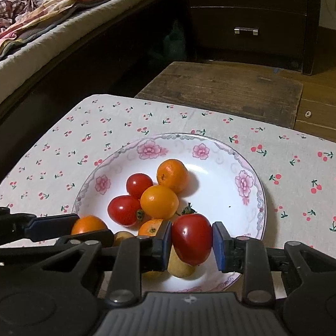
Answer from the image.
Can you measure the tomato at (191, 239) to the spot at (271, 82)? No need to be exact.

Approx. 35 cm.

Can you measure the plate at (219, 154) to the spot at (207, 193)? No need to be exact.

Approx. 4 cm.

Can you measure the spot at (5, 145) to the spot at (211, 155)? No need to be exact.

Approx. 38 cm.

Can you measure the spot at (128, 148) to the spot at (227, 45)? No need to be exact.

Approx. 81 cm.

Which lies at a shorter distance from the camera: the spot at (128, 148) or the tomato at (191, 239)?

The tomato at (191, 239).

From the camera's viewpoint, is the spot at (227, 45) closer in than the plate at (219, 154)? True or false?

False.

